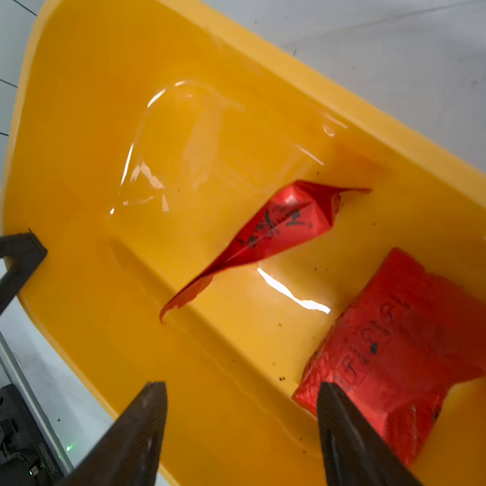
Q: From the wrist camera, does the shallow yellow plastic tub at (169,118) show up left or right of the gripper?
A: left
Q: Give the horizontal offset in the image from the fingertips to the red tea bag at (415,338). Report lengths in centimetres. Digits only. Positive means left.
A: -7.1
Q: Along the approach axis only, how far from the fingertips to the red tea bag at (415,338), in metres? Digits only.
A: 0.023
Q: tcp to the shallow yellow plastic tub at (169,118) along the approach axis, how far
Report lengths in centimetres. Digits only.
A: 12.4
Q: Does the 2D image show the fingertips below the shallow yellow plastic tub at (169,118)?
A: yes
